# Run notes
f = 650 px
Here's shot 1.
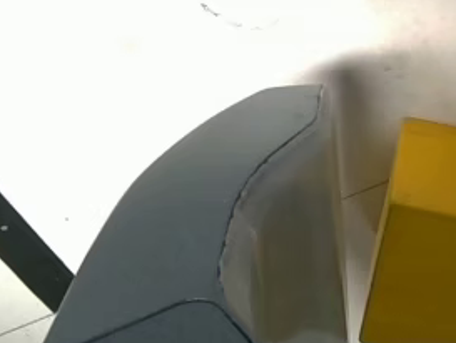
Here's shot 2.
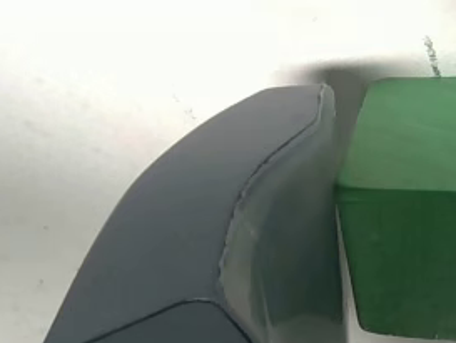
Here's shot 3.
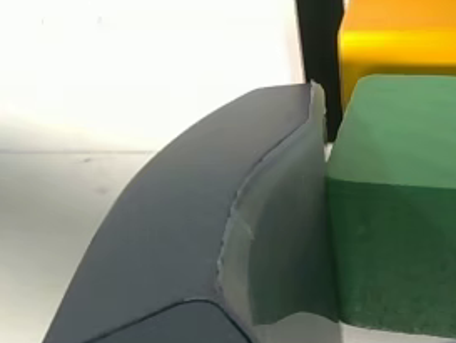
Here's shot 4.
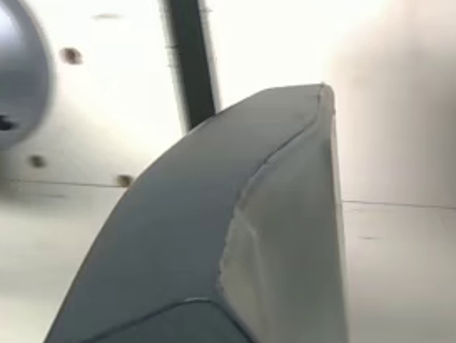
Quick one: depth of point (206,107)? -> Around 316 millimetres.
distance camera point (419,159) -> Around 293 millimetres.
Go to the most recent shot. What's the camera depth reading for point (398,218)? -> Around 312 millimetres.
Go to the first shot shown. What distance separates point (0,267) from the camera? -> Around 228 millimetres.
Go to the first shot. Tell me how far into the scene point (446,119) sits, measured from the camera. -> Around 154 millimetres.
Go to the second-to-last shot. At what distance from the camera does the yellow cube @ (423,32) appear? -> Around 152 millimetres.
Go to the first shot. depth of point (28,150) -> Around 198 millimetres.
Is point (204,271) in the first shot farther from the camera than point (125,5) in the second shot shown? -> No.
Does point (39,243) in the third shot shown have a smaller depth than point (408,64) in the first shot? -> No.
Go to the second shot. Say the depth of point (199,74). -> Around 160 millimetres.
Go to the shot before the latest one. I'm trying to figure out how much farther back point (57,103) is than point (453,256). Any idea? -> Around 177 millimetres.
